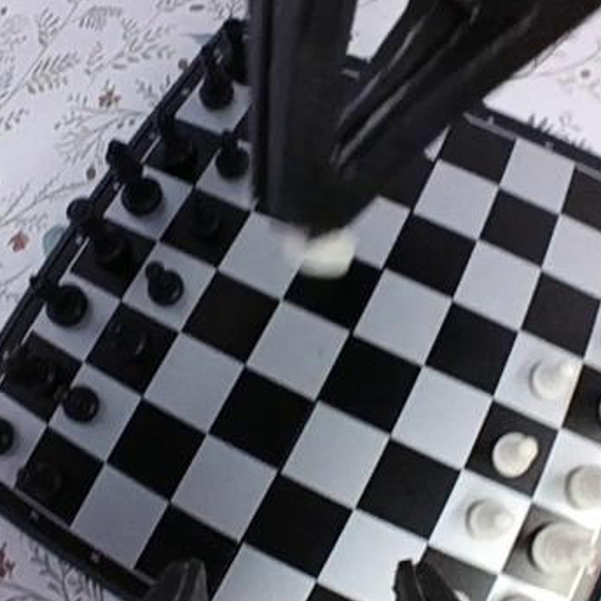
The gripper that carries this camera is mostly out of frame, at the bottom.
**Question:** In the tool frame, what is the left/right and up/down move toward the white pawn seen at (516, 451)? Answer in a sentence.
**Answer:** To line the gripper up with the white pawn seen at (516, 451) in its own frame, it should move 8.3 cm right and 6.3 cm down.

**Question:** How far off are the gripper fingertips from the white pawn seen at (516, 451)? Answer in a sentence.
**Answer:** The gap from the gripper tips to the white pawn seen at (516, 451) is around 14.8 cm.

